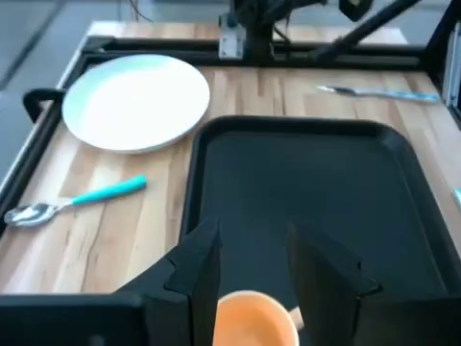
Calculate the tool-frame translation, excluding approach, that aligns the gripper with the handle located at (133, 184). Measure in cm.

It's 15 cm to the left and 11 cm down.

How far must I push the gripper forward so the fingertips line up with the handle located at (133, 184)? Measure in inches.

I'd say 13 in.

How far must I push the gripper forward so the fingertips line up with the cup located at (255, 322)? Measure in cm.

It's 13 cm.

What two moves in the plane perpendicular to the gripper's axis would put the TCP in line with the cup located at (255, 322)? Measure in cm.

To center the cup located at (255, 322) on the tool axis, the gripper moves 2 cm to the right and 17 cm down.

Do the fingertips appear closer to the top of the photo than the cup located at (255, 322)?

Yes.

